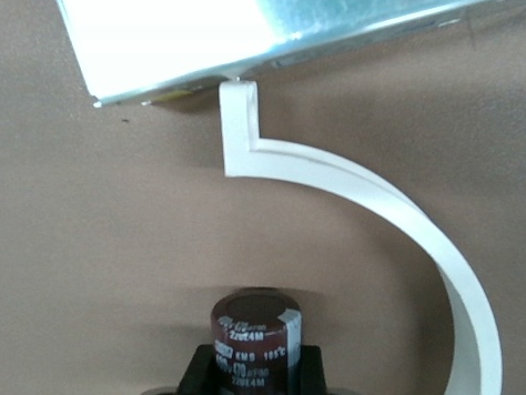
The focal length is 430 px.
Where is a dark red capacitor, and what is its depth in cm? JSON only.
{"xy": [254, 371], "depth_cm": 13.2}
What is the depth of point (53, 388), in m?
0.18
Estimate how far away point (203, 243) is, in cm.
15.5
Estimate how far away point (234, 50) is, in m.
0.10
